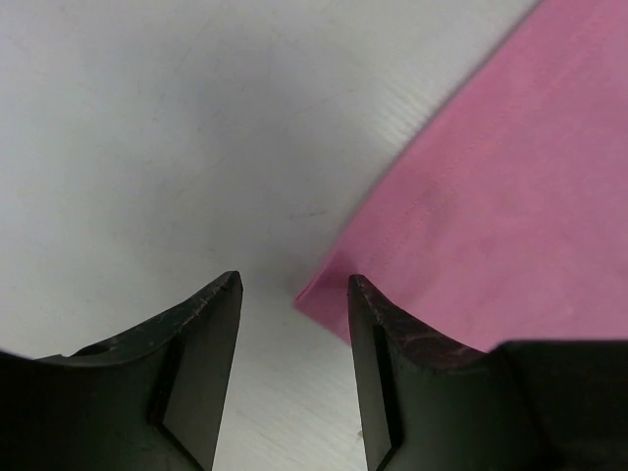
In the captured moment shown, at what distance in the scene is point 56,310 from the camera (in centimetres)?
17.9

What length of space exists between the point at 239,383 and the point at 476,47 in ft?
0.547

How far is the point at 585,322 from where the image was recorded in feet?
0.496

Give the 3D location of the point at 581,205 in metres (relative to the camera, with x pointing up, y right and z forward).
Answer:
(0.012, 0.101, 0.139)

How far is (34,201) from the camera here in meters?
0.164

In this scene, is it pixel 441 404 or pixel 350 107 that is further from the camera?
pixel 350 107

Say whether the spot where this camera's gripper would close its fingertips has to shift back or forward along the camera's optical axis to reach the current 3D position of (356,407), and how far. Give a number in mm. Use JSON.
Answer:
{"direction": "forward", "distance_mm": 27}

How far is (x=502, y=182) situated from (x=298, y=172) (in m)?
0.075

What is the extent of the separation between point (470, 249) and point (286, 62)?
98mm

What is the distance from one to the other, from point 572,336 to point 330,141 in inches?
4.89

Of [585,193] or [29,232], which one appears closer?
[585,193]

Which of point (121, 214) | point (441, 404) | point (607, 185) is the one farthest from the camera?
point (121, 214)

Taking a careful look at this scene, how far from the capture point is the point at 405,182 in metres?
0.144

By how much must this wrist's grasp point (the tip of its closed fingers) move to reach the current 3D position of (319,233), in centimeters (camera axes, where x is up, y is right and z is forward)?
(1.9, 1.0, 0.5)

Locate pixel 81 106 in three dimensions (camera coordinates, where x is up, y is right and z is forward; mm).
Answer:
(52, -88, 150)

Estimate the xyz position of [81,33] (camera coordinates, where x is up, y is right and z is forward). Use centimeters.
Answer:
(7.7, -8.4, 14.2)

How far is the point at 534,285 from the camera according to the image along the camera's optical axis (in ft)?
0.491

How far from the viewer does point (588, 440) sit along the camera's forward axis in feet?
0.097

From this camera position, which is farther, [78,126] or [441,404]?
[78,126]

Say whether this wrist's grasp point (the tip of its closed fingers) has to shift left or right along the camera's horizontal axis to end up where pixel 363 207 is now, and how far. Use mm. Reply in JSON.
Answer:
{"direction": "right", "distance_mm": 27}

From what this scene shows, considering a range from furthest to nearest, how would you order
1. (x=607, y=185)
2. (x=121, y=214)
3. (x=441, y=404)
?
(x=121, y=214)
(x=607, y=185)
(x=441, y=404)

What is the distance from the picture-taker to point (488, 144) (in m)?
0.137

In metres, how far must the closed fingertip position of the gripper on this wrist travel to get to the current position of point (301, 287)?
0.013

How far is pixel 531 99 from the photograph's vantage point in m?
0.132

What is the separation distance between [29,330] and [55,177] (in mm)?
79

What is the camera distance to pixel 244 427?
18.6 centimetres
